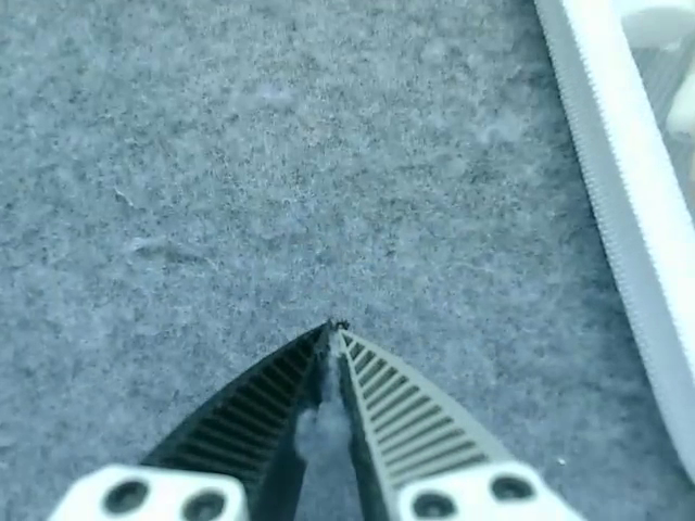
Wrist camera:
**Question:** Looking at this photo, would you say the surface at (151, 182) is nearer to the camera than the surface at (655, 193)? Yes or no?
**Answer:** no

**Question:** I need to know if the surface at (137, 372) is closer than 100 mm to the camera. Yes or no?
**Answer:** no

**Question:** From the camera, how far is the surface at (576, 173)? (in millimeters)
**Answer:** 138 mm.

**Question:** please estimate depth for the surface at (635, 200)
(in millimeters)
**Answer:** 124 mm from the camera.

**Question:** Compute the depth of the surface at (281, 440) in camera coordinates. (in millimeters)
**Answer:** Somewhere near 93 mm.

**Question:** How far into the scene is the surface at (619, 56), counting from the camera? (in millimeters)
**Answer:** The camera is 131 mm from the surface at (619, 56).

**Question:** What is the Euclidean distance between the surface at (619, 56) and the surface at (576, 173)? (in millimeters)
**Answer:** Best guess: 32 mm.

